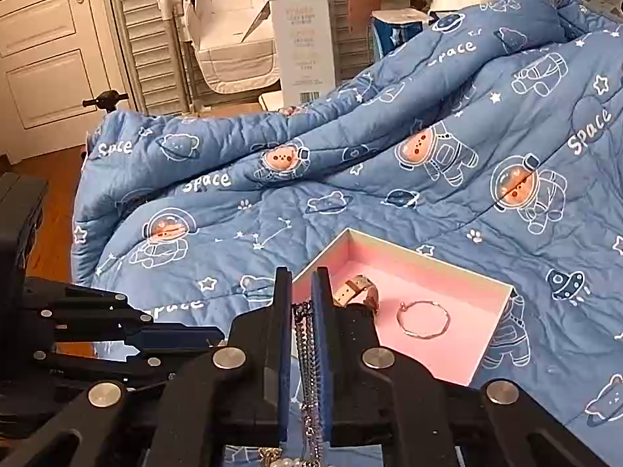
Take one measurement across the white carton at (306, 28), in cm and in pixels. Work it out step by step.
Physical size ≈ 11.2 cm
Edge pixels: (274, 33), (330, 26)
Apparent size = √((330 − 274)² + (33 − 26)²) = 56 px
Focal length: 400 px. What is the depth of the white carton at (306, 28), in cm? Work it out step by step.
Depth = focal length × physical size ÷ apparent size = 400 × 11.2 ÷ 56 = 80.0 cm
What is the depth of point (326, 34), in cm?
76.4
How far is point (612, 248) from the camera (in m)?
0.373
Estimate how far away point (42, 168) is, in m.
2.067
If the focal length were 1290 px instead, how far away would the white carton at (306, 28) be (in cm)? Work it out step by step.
Depth = focal length × physical size ÷ apparent size = 1290 × 11.2 ÷ 56 = 258.0 cm
